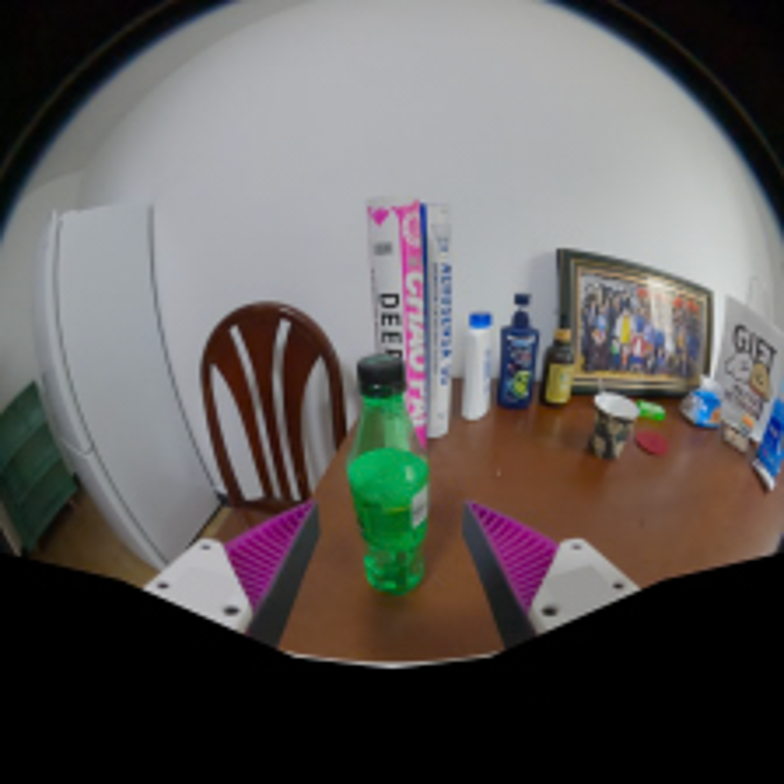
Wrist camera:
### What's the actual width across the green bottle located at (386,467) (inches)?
About 2.3 inches

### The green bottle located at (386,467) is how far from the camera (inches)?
About 8.1 inches

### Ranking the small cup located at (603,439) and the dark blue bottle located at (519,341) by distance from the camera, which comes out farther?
The dark blue bottle

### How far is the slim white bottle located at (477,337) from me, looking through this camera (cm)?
About 53.3 centimeters

